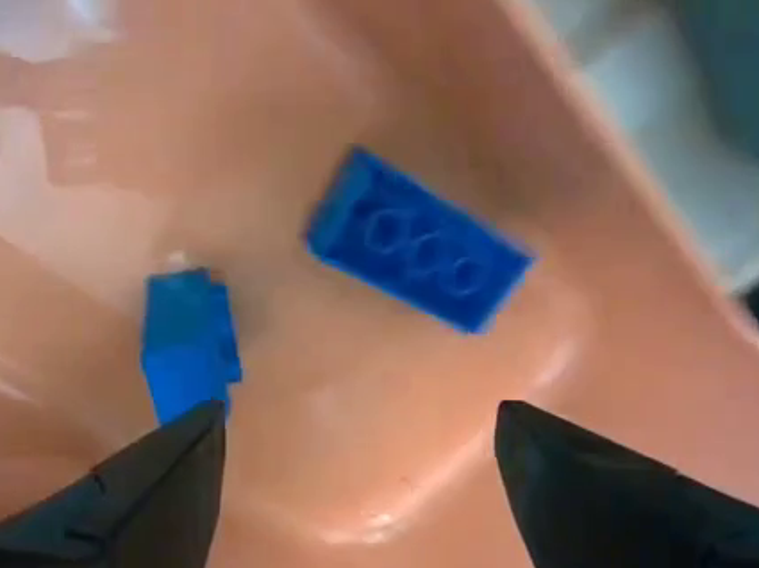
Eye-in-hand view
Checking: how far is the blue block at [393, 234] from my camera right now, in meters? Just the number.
0.168

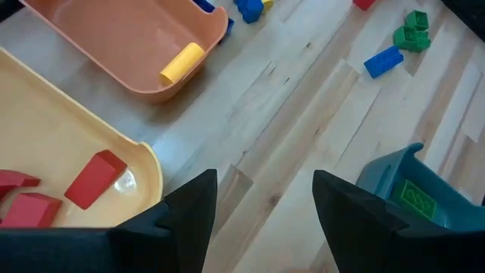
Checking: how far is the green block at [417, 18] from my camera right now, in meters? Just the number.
0.450

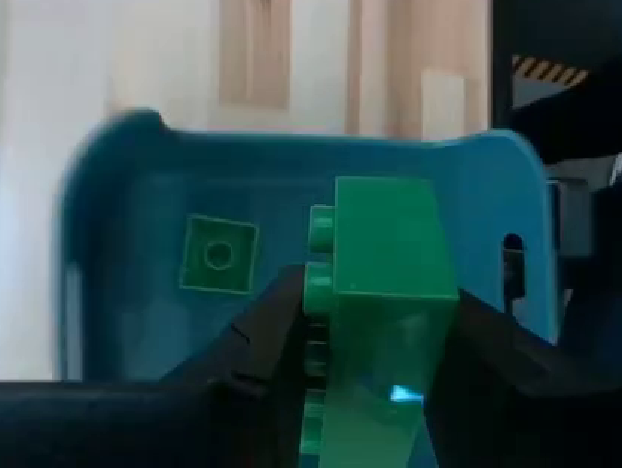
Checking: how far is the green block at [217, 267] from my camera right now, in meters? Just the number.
0.227

